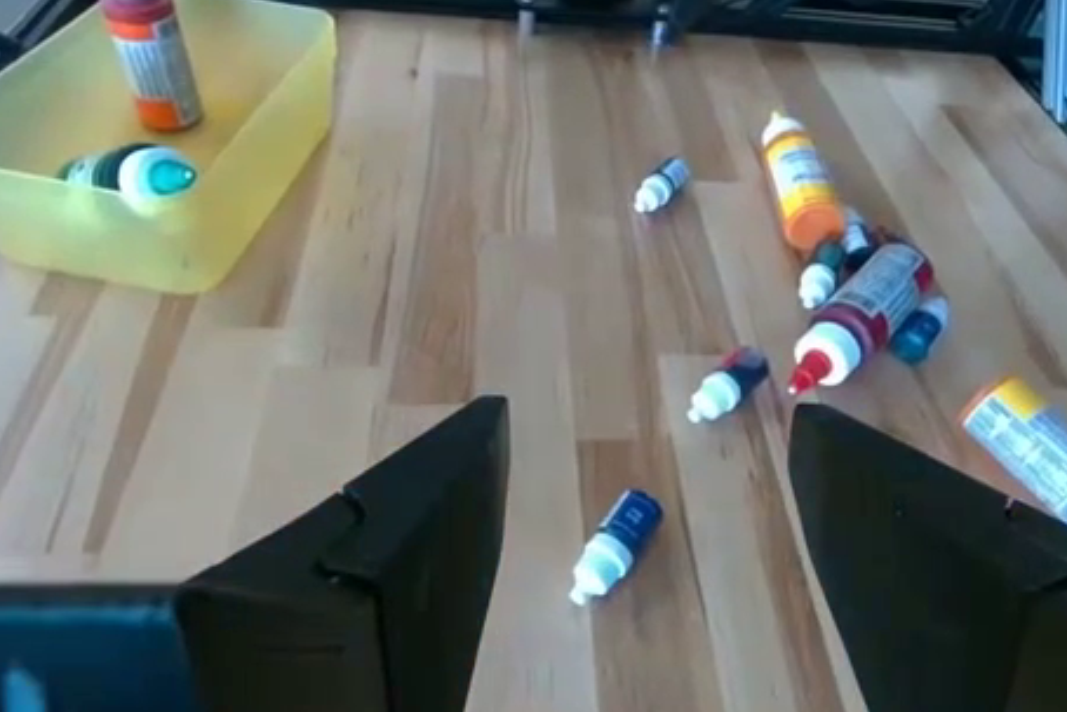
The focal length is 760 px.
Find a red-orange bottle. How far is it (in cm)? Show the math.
Pixel: (137, 8)
Edge pixels: (109, 30), (173, 7)
Size in the image = √((173 - 109)² + (30 - 7)²) = 68 px
Real size ≈ 3.5 cm
Depth = focal length × real size / size in the image = 760 × 3.5 / 68 = 39.1 cm
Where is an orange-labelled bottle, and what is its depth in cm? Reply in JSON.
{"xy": [812, 215], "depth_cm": 43.6}
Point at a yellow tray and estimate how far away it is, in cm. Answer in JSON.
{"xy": [50, 113], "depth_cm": 38.9}
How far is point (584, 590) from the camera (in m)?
0.283
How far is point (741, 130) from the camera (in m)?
0.538
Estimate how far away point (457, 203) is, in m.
0.445
